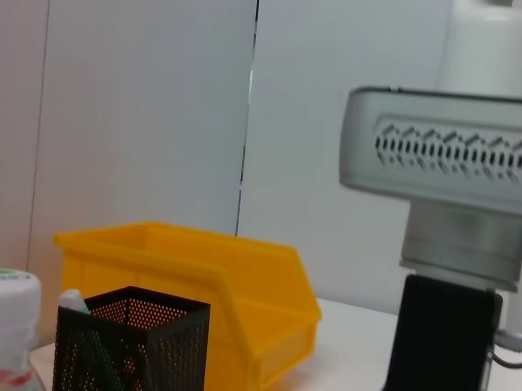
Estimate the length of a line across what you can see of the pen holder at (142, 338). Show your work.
True size ≈ 9.5 cm
Opposite edges: (56, 339), (207, 339)
Size in the image = 207 - 56 = 151 px
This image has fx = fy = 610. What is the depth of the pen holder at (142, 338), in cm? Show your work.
Distance from the camera = focal length · true size / size in the image = 610 · 9.5 / 151 = 38.4 cm
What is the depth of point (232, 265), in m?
0.616
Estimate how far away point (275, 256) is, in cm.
59.6
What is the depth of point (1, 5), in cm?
54.5
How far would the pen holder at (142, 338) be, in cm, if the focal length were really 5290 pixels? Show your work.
Distance from the camera = focal length · true size / size in the image = 5290 · 9.5 / 151 = 332.8 cm
